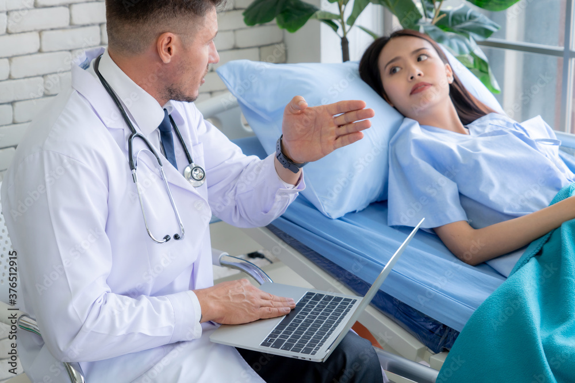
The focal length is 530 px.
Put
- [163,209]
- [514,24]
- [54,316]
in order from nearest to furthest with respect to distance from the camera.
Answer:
1. [54,316]
2. [163,209]
3. [514,24]

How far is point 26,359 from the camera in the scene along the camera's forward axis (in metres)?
1.12

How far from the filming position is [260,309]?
44.2 inches

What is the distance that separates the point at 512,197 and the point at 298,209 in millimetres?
622

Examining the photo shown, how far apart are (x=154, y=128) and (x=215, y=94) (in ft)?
4.81

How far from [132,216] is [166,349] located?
0.27m

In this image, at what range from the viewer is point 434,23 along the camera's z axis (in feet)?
7.60

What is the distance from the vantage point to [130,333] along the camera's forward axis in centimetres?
97

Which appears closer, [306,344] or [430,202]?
[306,344]

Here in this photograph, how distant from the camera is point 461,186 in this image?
5.13 ft

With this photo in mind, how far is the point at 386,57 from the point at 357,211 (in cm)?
56

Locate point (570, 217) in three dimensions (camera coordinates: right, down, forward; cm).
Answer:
(70, 6, 133)

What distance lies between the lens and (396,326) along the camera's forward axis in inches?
50.1

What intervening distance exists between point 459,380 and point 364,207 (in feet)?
2.44

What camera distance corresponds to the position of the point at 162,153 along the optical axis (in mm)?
1194

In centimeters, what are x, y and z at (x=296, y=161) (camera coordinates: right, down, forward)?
(2, -7, 130)

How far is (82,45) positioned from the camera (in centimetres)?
218

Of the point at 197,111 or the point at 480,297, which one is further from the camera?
the point at 197,111

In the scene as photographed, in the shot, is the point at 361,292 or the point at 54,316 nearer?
the point at 54,316

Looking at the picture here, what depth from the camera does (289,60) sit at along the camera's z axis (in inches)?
109

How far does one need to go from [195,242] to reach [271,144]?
2.35ft

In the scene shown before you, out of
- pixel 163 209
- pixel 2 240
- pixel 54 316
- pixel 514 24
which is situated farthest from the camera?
pixel 514 24

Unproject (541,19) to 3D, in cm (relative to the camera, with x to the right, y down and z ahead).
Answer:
(123, -84, 259)
